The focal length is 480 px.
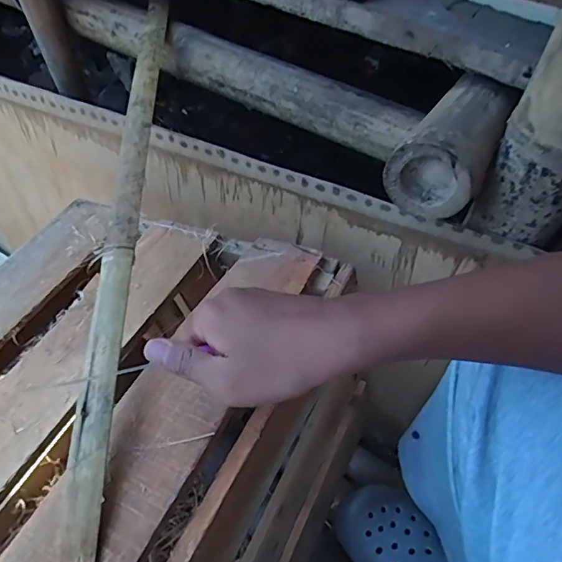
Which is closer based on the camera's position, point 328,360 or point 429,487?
point 328,360

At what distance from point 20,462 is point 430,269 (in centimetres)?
41.6

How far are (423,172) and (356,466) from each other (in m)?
0.46

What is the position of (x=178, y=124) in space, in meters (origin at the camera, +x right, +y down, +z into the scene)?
(-0.260, -0.398, 1.235)

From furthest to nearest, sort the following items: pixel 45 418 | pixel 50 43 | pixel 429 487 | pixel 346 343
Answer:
pixel 50 43, pixel 429 487, pixel 45 418, pixel 346 343

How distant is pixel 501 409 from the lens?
0.37 meters

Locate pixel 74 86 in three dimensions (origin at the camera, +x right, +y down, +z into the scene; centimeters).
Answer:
(-32.4, -30.5, 76.4)

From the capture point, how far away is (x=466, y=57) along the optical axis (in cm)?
44.7

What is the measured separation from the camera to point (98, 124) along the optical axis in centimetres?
64.6

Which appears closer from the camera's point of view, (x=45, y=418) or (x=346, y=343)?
(x=346, y=343)

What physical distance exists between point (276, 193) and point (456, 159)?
226 millimetres

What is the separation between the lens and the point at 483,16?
1.553 ft

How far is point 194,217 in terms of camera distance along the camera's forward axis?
25.74 inches

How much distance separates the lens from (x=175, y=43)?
64.4cm

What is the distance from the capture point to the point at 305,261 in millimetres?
468

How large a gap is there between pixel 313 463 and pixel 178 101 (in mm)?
1034

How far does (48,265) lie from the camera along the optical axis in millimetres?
523

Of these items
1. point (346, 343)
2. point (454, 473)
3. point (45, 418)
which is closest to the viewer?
point (346, 343)

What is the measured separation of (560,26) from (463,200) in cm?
13.7

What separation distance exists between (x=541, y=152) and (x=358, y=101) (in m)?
0.24

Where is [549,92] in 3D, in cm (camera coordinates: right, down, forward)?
(19.6, -13.8, 34.9)

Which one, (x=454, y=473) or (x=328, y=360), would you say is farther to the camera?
(x=454, y=473)

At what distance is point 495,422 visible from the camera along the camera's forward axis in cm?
37.9
